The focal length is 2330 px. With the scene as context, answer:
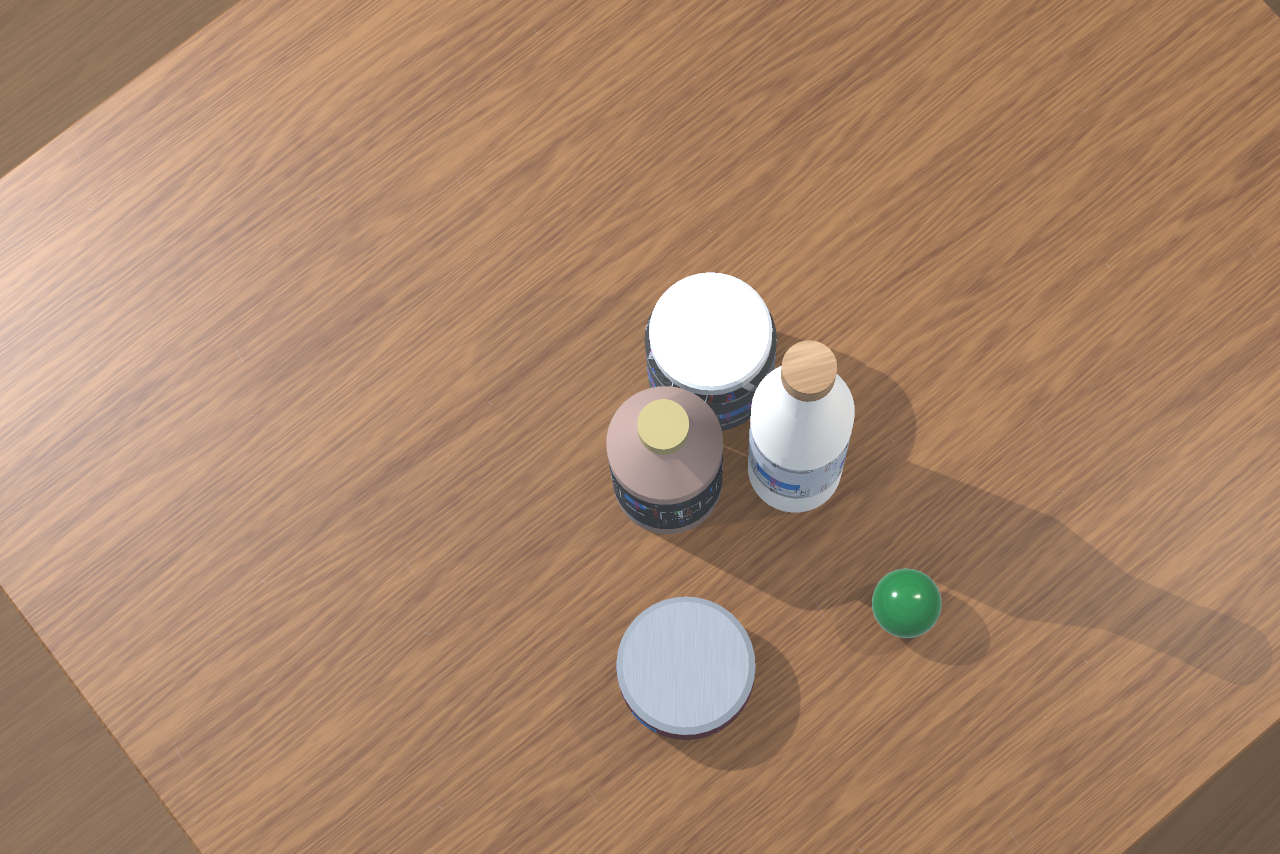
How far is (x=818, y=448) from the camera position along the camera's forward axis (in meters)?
1.333

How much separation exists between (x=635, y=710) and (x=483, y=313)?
284 mm

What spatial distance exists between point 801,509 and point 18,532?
1.639 ft

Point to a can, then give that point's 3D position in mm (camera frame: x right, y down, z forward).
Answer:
(686, 668), at (28, 147, 1417)

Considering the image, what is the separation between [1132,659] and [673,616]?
28.8 cm

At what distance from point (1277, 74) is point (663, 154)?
1.344 ft

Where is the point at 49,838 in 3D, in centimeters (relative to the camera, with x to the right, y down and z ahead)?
(-52.5, 36.6, 206.8)

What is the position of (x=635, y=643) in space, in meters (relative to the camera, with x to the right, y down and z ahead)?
(-0.003, 0.132, 1.422)

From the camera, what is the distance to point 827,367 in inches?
49.55

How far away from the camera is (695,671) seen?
1.417 meters

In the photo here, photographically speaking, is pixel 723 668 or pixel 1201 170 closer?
pixel 723 668

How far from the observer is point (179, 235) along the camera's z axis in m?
1.534

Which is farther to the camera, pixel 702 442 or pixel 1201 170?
pixel 1201 170

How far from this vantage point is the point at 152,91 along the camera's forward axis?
5.120 ft

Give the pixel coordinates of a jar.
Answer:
(712,343)

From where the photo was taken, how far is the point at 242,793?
1.441 metres

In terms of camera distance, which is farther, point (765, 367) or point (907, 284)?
point (907, 284)

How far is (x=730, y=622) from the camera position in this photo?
1.423m

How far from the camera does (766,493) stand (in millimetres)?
1453
